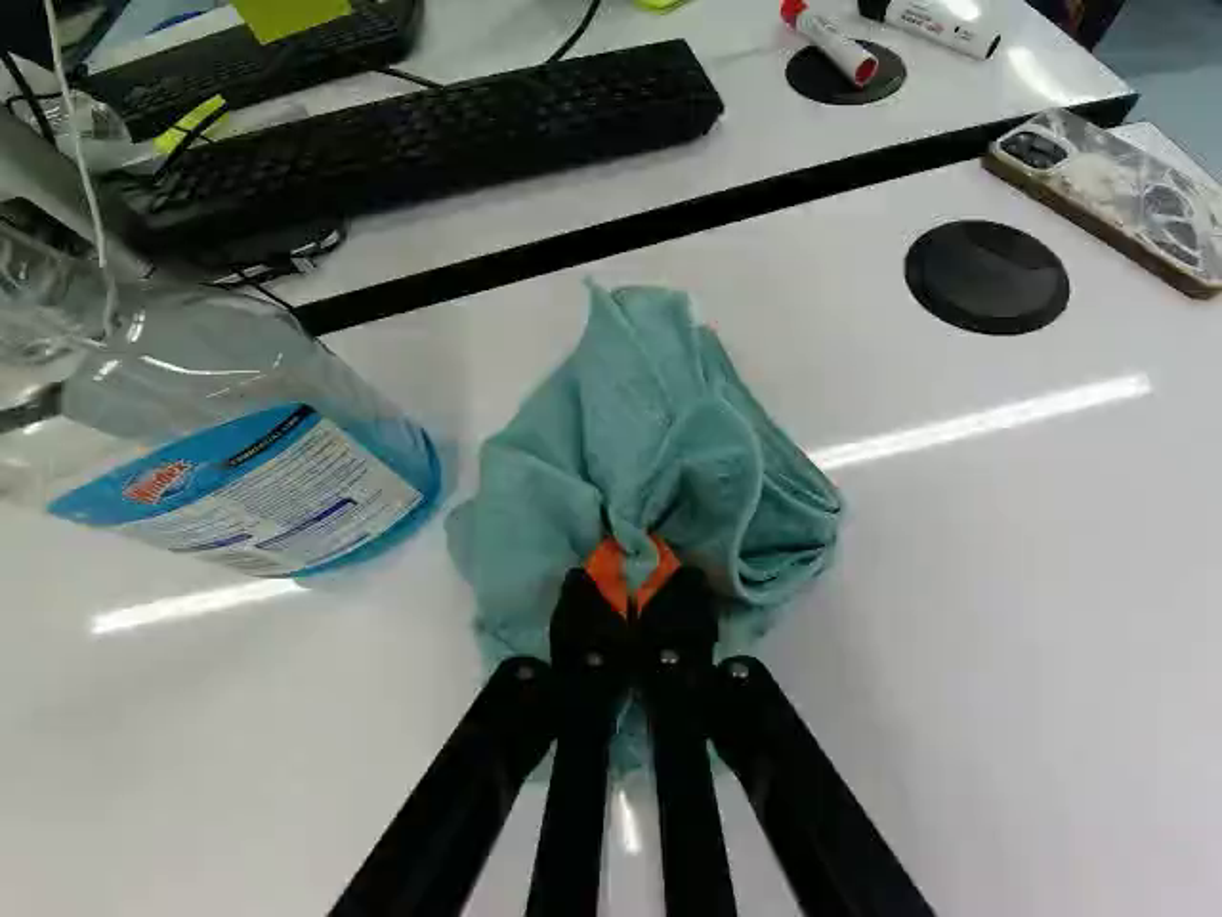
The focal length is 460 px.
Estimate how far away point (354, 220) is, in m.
0.350
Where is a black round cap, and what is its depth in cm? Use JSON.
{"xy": [984, 277], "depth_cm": 26.7}
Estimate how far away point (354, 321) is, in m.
0.327
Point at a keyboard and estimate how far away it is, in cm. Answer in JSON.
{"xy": [422, 155], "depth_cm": 32.3}
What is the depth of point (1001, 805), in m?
0.172
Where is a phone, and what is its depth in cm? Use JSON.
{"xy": [1117, 203], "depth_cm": 26.9}
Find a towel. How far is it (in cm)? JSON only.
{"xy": [642, 411], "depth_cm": 15.8}
